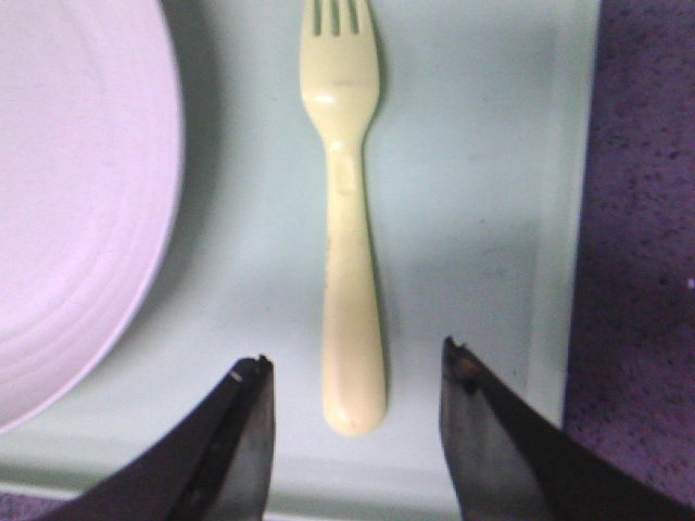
What distance separates the spot at pixel (109,125) from the camera? (Unit: centimeters) Answer in a sentence.
The range from the camera to the spot at pixel (109,125) is 19.3cm.
Give the depth of the fork @ (348,217) relative to the camera. (Unit: centimeters) Tell me briefly.
The fork @ (348,217) sits 18.4cm from the camera.
Looking at this photo, what's the depth of the spot at pixel (293,156)? (Unit: centimeters) Tell me briefly.
The scene depth at the spot at pixel (293,156) is 18.7cm.
Would the spot at pixel (87,347) be more than 40cm from the camera in this shot? Answer yes or no.
no
The fork @ (348,217) and the spot at pixel (77,137): distance? (Unit: centimeters) Answer in a sentence.
The spot at pixel (77,137) lies at a distance from the fork @ (348,217) of about 10.3cm.
i need the depth for the spot at pixel (646,139)
(Unit: centimeters) Answer in a sentence.
Relative to the camera, the spot at pixel (646,139) sits at a depth of 17.5cm.
From this vantage point, how far off is the spot at pixel (50,149)? (Unit: centimeters) Tell me briefly.
The spot at pixel (50,149) is at a depth of 19.7cm.
Depth reading at the spot at pixel (483,61)? (Unit: centimeters) Tell me briefly.
The depth of the spot at pixel (483,61) is 17.7cm.
